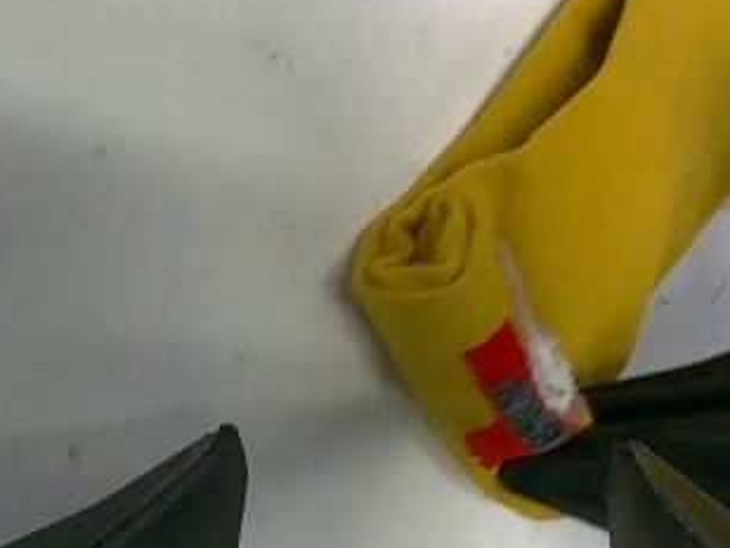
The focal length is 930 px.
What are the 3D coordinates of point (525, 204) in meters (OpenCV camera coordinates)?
(0.034, -0.014, 0.193)

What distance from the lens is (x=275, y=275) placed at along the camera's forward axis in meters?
0.179

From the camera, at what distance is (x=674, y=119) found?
8.70 inches

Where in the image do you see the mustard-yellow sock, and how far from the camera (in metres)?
(679, 107), 0.223 metres

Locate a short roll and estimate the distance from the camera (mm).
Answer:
[431,261], 179 mm

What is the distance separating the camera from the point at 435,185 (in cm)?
19.3

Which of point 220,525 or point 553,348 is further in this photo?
point 553,348

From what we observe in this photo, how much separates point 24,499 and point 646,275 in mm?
144

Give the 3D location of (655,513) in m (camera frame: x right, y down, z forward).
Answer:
(0.036, 0.030, 0.111)

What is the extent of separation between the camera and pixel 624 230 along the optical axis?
210 mm

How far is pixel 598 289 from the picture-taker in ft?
0.678

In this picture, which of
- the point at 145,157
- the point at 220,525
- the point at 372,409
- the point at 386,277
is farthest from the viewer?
the point at 372,409

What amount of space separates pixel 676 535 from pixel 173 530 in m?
0.061

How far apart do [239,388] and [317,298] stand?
23 millimetres

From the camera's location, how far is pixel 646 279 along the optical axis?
0.220 meters

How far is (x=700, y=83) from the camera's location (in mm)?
230

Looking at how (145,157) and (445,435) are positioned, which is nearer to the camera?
(145,157)

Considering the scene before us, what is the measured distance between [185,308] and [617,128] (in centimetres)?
10.3

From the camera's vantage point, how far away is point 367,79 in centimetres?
18.3
